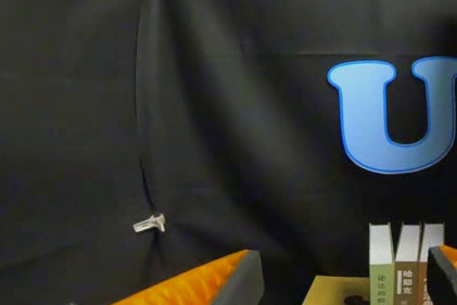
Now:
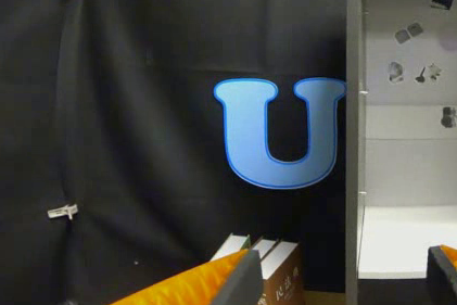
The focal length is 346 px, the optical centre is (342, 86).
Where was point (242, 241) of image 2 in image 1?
[385, 229]
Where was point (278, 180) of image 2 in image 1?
[398, 165]
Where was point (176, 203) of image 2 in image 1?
[285, 200]
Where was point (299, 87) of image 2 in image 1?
[416, 67]
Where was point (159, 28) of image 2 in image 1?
[254, 13]
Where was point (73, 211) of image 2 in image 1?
[161, 221]
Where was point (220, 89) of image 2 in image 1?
[335, 73]
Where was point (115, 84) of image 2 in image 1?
[208, 74]
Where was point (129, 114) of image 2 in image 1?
[228, 107]
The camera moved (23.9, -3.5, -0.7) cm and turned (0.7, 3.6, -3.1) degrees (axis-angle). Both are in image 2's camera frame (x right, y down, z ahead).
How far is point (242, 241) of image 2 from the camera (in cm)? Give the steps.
Same point in image 1: (385, 229)
Lens distortion: too large to triangulate
Depth by eye ≈ 64.6 cm
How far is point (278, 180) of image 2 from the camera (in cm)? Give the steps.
Same point in image 1: (398, 165)
Lens distortion: too large to triangulate
Depth by eye ≈ 84.6 cm
